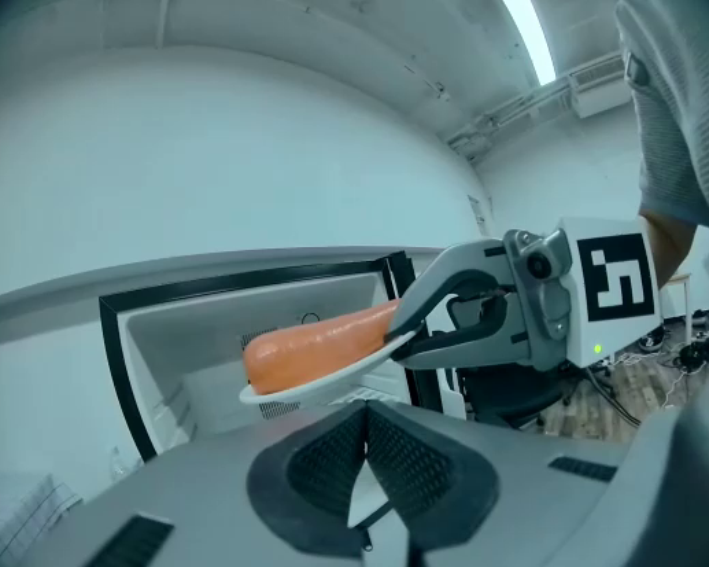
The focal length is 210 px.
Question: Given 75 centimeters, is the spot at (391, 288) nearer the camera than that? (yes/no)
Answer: yes

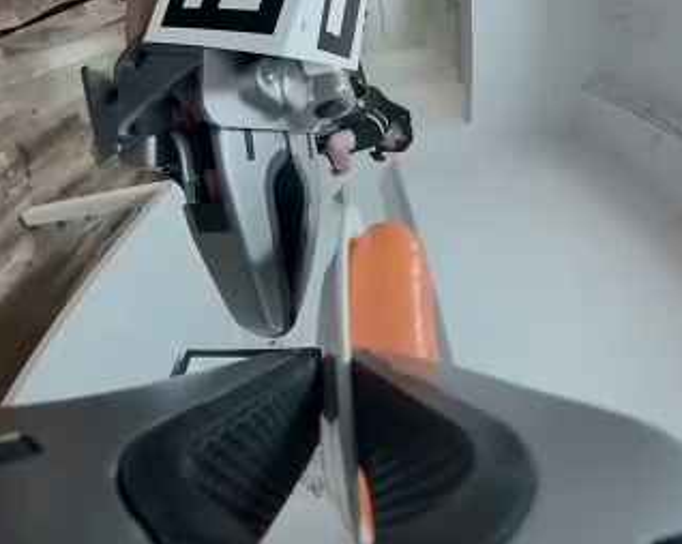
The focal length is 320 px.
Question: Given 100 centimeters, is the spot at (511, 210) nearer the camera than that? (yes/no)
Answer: no

